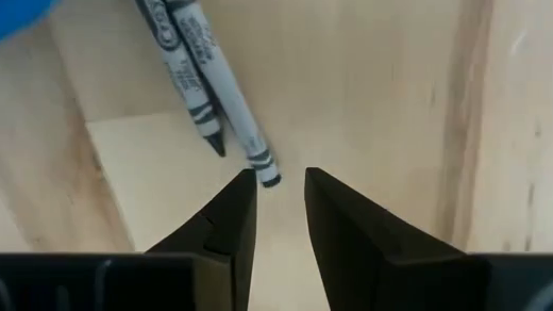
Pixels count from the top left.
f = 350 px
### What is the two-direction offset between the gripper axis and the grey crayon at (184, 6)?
3.1cm to the left, 5.2cm up

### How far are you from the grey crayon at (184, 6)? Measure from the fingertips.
around 6.1cm

